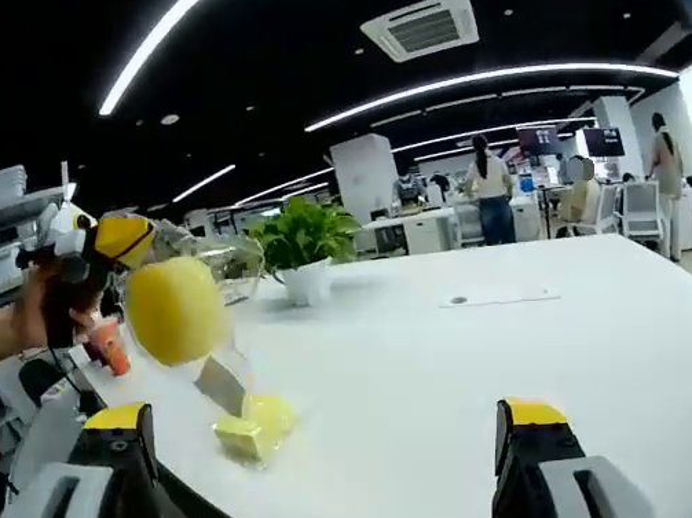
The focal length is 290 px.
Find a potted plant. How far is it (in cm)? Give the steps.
Position in the image: (312, 235)
Opposite edges: (274, 275), (348, 214)
Span in pixels = √((348 - 274)² + (275 - 214)²) = 96 px
Real span ≈ 29.1 cm
Distance from the camera = focal length · real span / span in pixels = 290 · 29.1 / 96 = 87.9 cm
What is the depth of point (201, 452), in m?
0.32
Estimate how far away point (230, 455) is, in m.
0.31
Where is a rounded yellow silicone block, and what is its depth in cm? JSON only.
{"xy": [178, 318], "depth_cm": 15.9}
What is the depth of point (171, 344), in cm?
16.1
